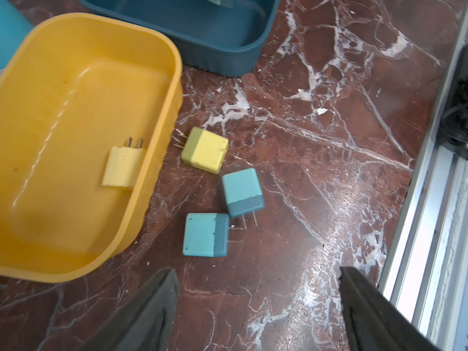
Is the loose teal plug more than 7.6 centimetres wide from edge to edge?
no
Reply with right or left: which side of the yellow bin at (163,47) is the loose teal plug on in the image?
right
